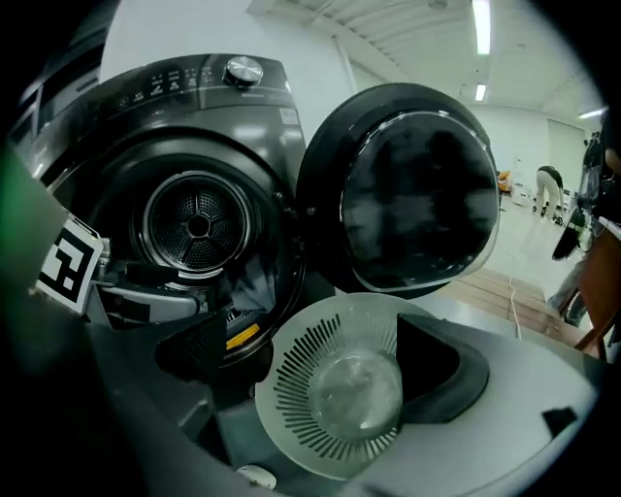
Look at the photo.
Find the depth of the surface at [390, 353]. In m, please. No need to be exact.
0.35 meters

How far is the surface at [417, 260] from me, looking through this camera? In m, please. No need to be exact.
0.25 meters

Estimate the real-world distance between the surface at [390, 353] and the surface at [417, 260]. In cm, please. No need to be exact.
32 centimeters

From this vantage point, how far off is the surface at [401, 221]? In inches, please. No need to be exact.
9 inches

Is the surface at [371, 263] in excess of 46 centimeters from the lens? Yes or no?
No

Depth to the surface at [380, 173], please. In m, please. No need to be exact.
0.19 meters

